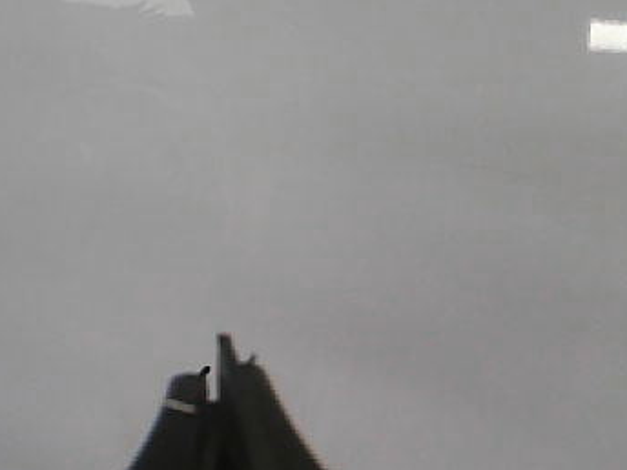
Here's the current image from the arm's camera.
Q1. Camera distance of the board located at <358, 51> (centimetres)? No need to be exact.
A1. 37 cm

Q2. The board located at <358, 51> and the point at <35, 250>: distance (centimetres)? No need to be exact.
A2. 19 cm

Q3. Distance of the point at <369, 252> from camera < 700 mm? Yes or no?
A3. yes

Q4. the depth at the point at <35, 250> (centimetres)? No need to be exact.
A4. 44 cm

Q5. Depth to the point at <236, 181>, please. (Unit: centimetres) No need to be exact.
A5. 40 cm

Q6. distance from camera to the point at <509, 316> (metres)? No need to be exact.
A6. 0.37 m

